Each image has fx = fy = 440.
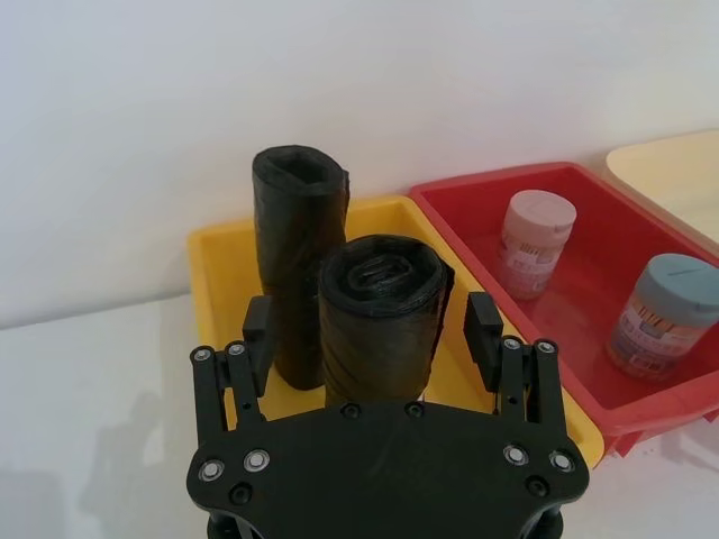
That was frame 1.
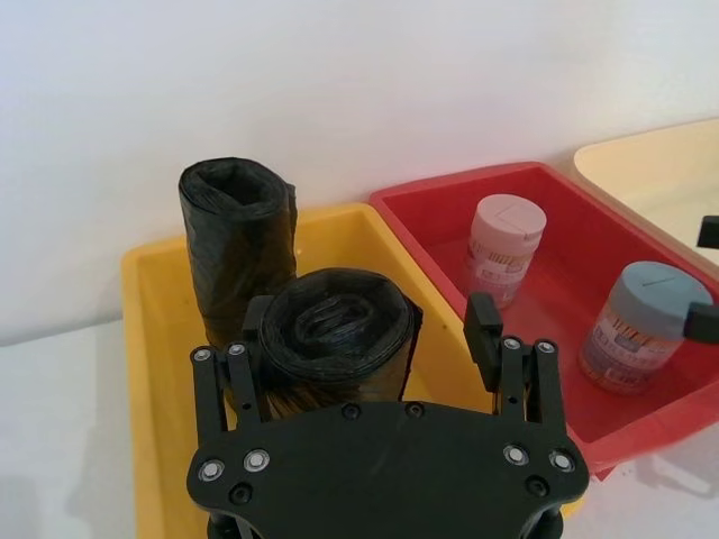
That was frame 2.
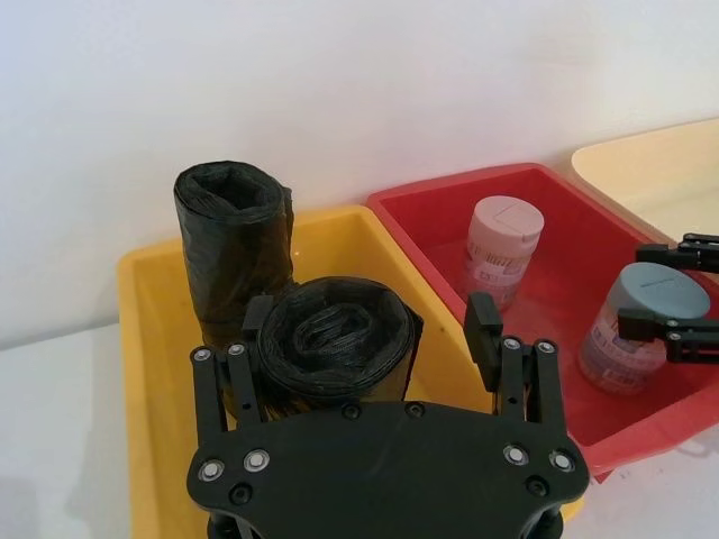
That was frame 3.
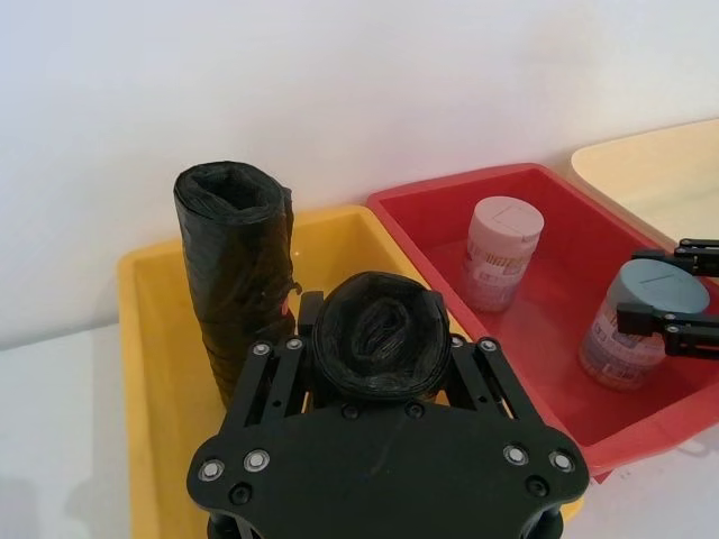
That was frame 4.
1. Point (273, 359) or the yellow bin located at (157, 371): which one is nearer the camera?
Point (273, 359), it seems.
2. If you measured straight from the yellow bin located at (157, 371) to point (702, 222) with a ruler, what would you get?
Looks like 59.6 cm.
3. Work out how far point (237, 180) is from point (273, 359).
My estimate is 9.2 cm.
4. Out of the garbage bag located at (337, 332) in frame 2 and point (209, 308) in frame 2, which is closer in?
It's the garbage bag located at (337, 332) in frame 2.
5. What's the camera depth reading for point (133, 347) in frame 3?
Approximately 24.6 cm.
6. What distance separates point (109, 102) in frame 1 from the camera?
It's about 28.2 cm away.
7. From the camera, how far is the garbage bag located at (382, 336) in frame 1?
It's roughly 14.9 cm from the lens.
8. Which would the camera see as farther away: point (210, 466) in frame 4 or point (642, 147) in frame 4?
That would be point (642, 147) in frame 4.
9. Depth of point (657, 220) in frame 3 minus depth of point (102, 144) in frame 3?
Around 24.2 cm deeper.
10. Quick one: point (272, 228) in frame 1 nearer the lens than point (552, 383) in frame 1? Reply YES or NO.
NO.
